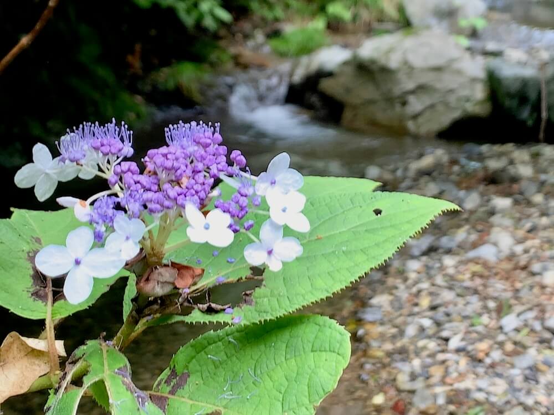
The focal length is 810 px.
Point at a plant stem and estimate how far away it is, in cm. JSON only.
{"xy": [50, 331], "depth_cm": 31.5}
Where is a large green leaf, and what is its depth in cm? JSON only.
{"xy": [325, 248], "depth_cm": 32.3}
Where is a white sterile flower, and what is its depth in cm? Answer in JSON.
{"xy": [78, 264], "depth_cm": 26.6}
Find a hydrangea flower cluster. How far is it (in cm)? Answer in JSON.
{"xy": [161, 201], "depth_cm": 27.5}
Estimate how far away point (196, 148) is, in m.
0.294
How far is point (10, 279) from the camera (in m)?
0.329
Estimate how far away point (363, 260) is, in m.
0.309
